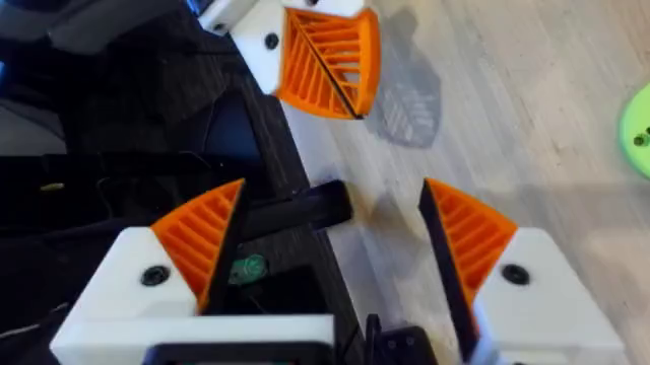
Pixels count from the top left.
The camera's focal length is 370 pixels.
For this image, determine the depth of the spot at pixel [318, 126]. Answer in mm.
419 mm
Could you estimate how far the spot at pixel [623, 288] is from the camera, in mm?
294 mm
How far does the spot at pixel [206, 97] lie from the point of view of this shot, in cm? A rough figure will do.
150 cm
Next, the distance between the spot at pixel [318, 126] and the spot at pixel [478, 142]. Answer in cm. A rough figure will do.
17 cm
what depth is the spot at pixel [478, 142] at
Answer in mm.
340 mm
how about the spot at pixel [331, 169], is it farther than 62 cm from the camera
No
